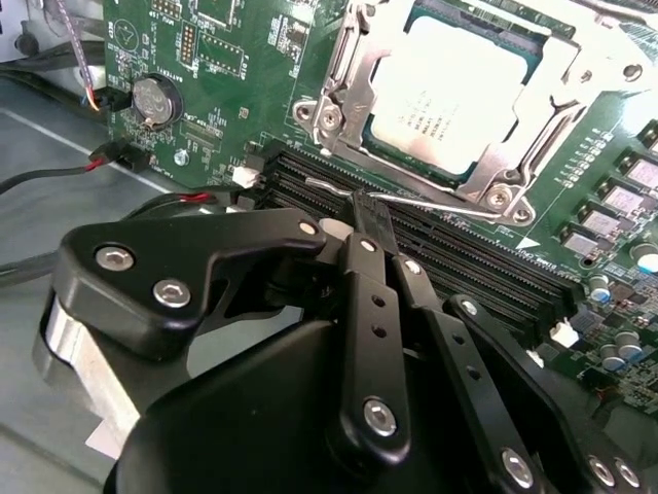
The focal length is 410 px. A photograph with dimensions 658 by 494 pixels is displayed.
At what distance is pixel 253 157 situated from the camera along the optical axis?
15.9cm

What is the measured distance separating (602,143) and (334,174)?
0.313ft

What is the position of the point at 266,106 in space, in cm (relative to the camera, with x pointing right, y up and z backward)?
(-2.5, 5.7, -16.7)

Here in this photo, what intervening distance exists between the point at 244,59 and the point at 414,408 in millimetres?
141

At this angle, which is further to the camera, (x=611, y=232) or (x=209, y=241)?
(x=611, y=232)

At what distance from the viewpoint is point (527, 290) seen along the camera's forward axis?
0.557 feet

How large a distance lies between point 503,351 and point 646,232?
3.33 inches

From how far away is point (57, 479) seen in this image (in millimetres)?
107

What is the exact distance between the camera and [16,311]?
13.5 centimetres

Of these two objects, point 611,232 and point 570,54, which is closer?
point 570,54

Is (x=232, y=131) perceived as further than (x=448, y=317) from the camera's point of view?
Yes

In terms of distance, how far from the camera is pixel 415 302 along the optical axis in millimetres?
109

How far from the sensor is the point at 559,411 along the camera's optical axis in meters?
0.088

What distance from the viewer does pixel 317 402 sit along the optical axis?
0.071m

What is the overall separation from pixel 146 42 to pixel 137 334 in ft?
0.490

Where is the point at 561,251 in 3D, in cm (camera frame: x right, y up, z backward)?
(9.2, -0.3, -15.8)

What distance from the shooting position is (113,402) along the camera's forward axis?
0.066 m

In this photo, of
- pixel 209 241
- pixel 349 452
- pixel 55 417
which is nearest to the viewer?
pixel 349 452

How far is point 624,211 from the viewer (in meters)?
0.136

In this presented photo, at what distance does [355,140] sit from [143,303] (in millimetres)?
107

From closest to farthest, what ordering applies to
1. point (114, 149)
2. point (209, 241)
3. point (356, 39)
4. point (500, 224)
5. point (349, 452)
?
point (349, 452) < point (209, 241) < point (356, 39) < point (500, 224) < point (114, 149)

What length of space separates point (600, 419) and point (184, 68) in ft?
0.740

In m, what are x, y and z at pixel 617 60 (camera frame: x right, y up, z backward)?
(0.086, 0.055, -0.119)
